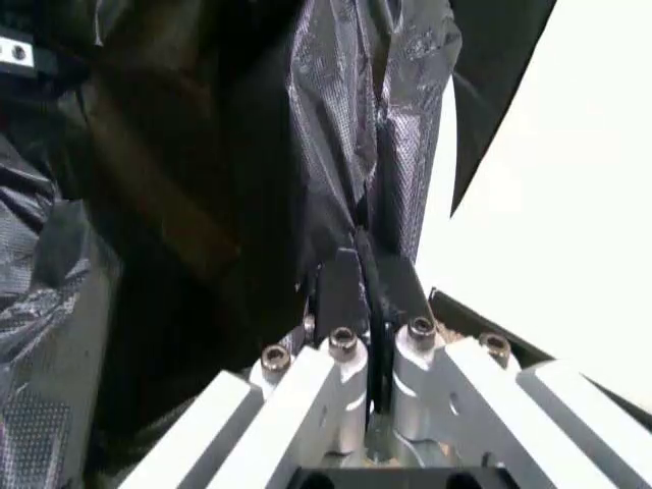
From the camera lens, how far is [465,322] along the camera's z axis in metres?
0.565

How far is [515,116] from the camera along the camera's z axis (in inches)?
14.59

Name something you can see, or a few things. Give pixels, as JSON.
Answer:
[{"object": "garbage bag", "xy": [336, 153]}]

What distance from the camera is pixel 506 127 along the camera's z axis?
1.251ft

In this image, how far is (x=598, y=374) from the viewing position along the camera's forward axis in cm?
50.0
